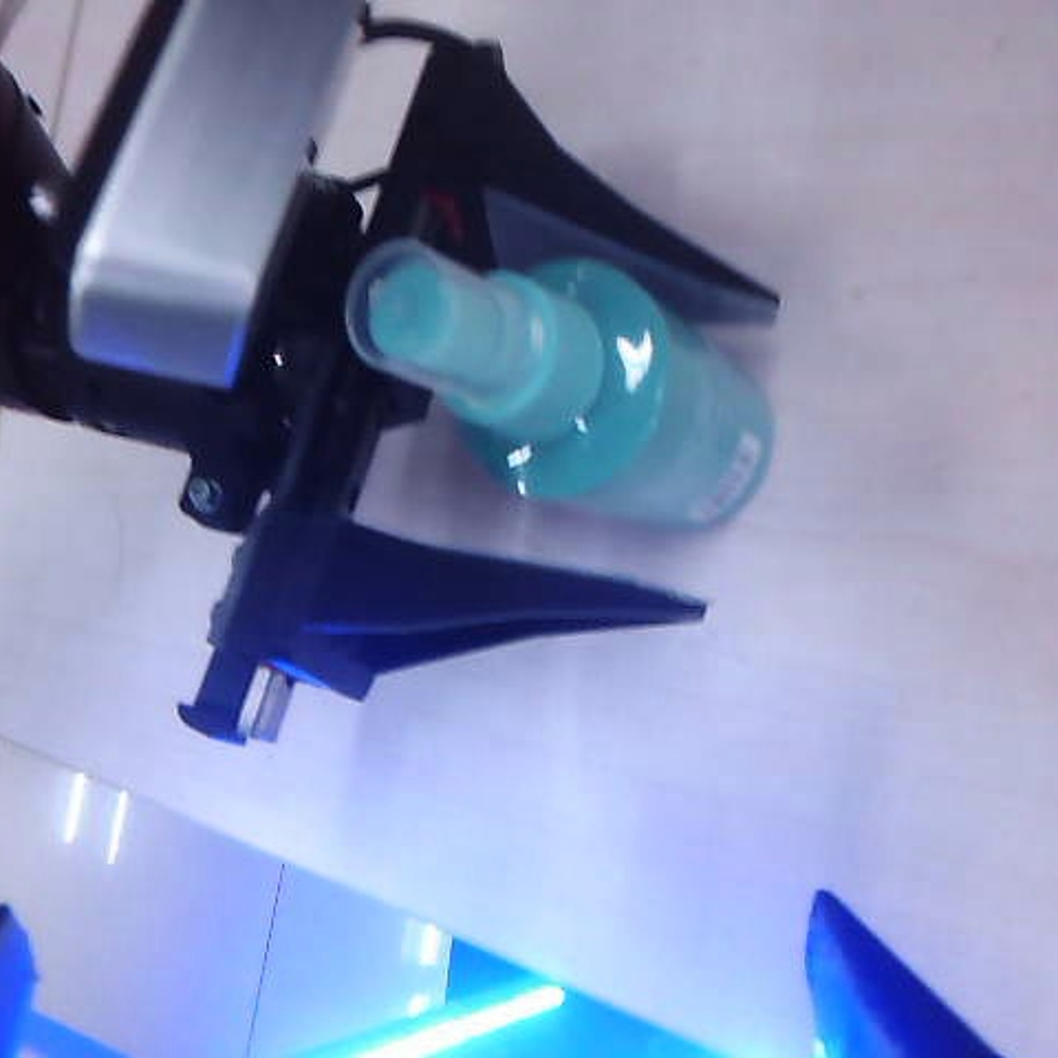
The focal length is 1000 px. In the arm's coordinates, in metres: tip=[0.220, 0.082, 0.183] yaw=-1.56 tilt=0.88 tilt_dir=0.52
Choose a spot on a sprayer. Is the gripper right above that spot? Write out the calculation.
Sprayer: pixel (651, 430)
Spot straight below the gripper: (839, 807)
Error right in the picture ≈ -0.012 m
Error up in the picture ≈ 0.070 m
Picture right, in the arm's axes = (cos(yaw), sin(yaw)) = (cos(-1.56), sin(-1.56)) = (0.011, -1.000)
Picture up, in the arm's axes = (-sin(yaw), cos(yaw)) = (1.000, 0.011)
Move = error right · picture right + error up · picture up = -0.012 · (0.011, -1.000) + 0.070 · (1.000, 0.011) = (0.070, 0.013) m
New position = tip + move = (0.220, 0.082) + (0.070, 0.013) = (0.290, 0.095) m
Distance to move = √(0.070² + 0.013²) = 0.071 m
Lined up (within 0.02 m)? 0.071 ≥ 0.02, so no
